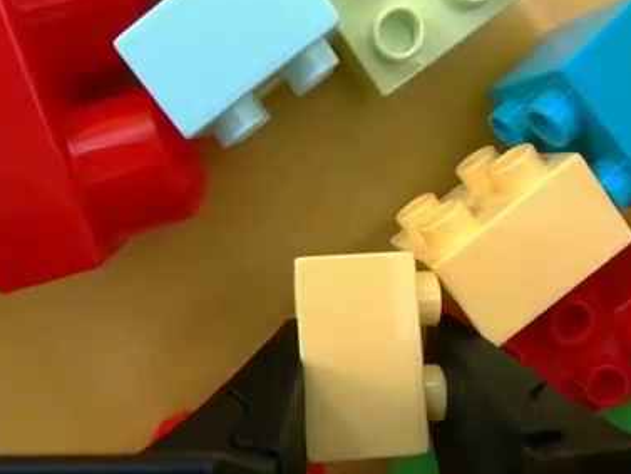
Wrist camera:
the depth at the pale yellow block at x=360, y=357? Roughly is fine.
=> 8 cm
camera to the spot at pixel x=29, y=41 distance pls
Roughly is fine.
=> 9 cm
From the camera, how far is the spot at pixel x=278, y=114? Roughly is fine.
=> 12 cm
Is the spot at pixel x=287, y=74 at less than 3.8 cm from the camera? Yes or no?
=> No
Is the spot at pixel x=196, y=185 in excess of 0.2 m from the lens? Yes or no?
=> No
